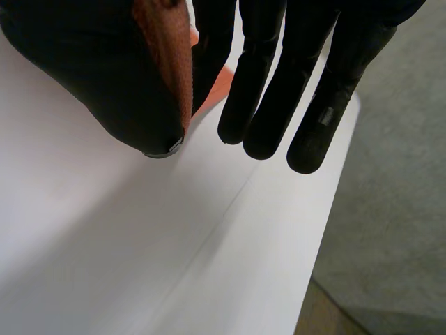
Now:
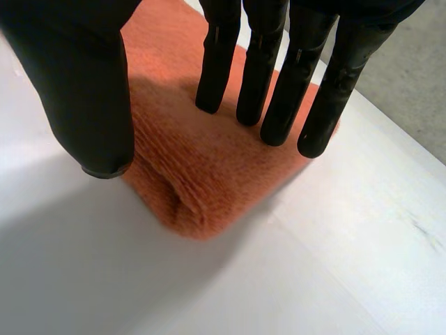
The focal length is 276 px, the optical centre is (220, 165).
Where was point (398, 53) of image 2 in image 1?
out of view
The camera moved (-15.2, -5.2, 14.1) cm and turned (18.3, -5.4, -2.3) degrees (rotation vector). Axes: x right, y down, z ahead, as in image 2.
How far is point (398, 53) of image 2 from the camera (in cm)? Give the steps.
In image 1: out of view, so can't triangulate
Estimated depth ≈ 54.4 cm
